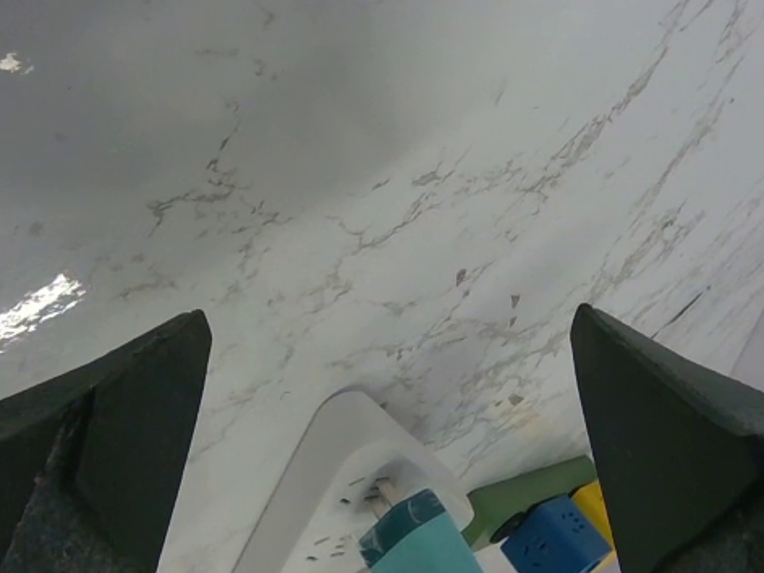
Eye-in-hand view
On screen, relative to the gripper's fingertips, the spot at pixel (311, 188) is higher.
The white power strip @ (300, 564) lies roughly 20.8 cm from the fingertips.
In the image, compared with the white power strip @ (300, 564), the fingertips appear higher.
